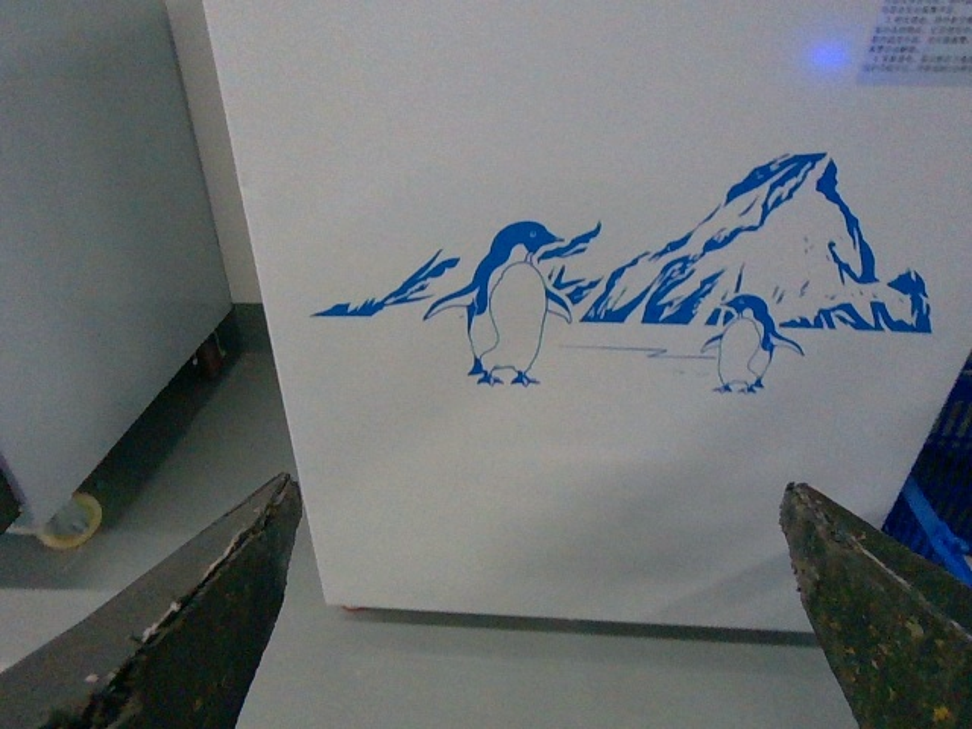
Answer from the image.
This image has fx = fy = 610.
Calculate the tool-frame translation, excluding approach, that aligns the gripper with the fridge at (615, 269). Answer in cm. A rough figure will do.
To center the fridge at (615, 269) on the tool axis, the gripper moves 7cm to the right and 7cm down.
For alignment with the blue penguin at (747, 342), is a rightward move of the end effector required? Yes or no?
yes
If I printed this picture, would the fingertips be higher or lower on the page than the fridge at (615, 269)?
In the picture, the fingertips appear lower than the fridge at (615, 269).
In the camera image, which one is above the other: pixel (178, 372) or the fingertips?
In the camera image, pixel (178, 372) is above the fingertips.
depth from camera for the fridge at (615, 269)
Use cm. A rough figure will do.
Measured from the camera, the fridge at (615, 269) is 38cm away.
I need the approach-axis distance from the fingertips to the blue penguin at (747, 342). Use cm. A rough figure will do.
The along-axis distance from the fingertips to the blue penguin at (747, 342) works out to 28cm.
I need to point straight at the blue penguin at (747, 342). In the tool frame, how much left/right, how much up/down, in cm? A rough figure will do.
In the gripper's own frame, pointing the fingers straight at the blue penguin at (747, 342) calls for a shift of 17cm to the right and 11cm down.
